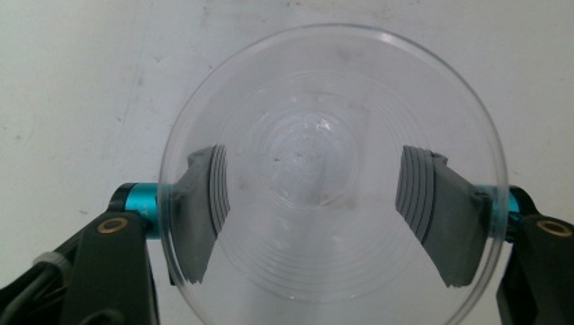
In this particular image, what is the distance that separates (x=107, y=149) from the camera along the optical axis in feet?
0.64

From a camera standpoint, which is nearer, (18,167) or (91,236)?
(91,236)

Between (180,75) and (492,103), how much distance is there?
0.671 feet

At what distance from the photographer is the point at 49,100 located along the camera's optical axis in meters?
0.20

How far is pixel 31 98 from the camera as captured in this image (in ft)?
0.66

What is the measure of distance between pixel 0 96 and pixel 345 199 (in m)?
0.25

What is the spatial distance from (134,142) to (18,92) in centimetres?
9.2

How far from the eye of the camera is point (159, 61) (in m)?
0.20

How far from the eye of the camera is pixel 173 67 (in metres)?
0.20

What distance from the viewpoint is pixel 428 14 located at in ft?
0.64

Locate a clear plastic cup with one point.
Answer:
(332, 183)

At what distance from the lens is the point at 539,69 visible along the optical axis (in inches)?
7.39

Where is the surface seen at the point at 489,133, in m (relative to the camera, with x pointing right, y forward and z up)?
(0.129, 0.186, 0.019)

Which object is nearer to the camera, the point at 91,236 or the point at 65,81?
the point at 91,236

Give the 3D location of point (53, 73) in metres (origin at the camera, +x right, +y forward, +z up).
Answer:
(-0.162, 0.202, 0.062)

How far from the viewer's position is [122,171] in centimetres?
19.3

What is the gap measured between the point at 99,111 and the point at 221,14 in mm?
106

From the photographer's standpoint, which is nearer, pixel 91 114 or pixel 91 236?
pixel 91 236
